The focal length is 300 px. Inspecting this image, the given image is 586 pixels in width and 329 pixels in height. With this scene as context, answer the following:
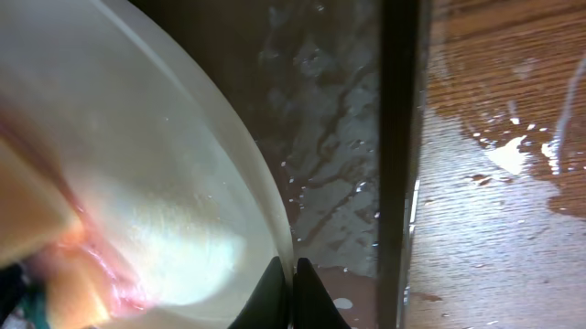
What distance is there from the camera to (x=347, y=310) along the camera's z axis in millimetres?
189

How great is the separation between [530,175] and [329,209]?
0.336ft

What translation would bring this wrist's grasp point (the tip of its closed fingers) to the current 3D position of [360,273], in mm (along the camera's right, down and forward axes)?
(42, 31, 82)

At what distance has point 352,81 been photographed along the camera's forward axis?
0.134 m

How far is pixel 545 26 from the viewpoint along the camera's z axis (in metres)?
0.122

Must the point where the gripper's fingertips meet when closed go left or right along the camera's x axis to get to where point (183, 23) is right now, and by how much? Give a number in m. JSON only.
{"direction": "left", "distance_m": 0.046}

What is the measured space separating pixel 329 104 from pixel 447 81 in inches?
2.10

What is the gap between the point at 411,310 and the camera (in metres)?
0.187

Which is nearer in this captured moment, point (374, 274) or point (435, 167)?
point (435, 167)

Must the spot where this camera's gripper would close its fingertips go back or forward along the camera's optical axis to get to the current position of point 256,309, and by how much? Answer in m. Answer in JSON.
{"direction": "back", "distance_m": 0.033}

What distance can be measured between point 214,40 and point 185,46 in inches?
0.53

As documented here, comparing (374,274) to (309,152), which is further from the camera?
(374,274)

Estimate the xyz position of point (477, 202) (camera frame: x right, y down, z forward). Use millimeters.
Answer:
(98, 21, 155)

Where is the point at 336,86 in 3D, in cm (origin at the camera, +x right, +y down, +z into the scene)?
(2.1, -3.5, 13.5)

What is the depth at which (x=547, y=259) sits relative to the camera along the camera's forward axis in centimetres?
16.7

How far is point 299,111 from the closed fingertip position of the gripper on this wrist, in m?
0.075

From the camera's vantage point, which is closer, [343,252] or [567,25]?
[567,25]

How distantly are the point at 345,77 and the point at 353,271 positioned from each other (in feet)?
0.370

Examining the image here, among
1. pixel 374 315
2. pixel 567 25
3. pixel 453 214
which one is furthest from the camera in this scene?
pixel 374 315

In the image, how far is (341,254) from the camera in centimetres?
17.2

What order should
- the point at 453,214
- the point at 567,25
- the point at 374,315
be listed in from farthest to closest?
the point at 374,315, the point at 453,214, the point at 567,25

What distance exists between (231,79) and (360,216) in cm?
9.7

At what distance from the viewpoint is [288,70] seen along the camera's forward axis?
0.133 m

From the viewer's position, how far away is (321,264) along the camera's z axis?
0.175 meters

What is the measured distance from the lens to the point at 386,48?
5.02 inches

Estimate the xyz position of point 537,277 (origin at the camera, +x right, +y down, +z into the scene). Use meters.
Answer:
(0.145, 0.067, 0.172)

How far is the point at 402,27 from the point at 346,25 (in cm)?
2.3
